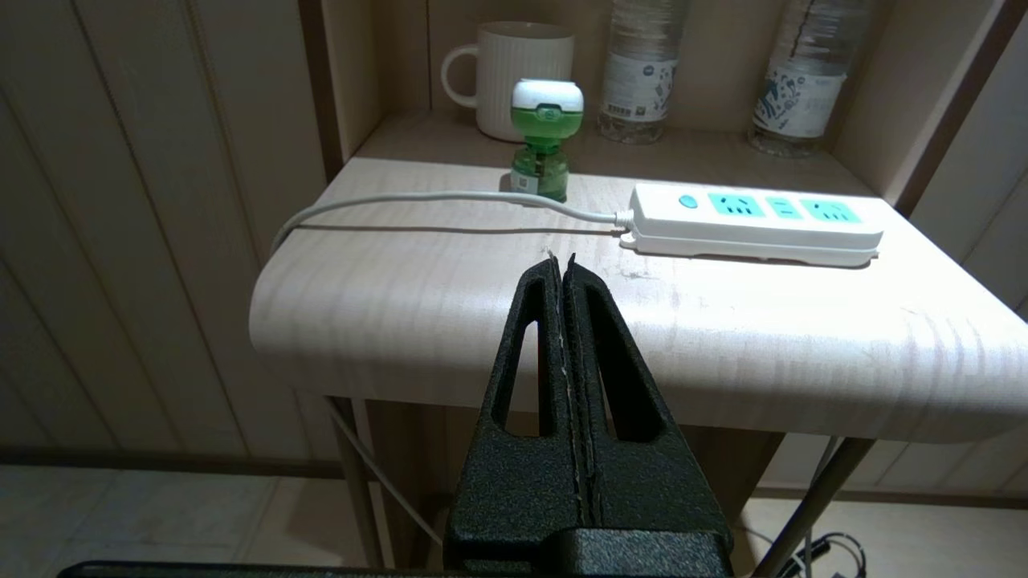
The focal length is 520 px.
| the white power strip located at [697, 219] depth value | 12 inches |
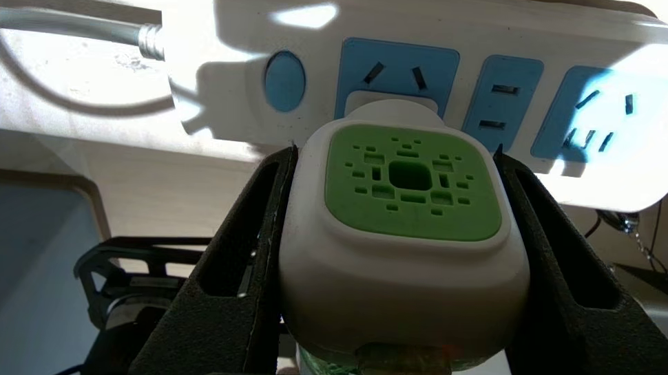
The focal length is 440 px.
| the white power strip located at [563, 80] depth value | 6 inches |
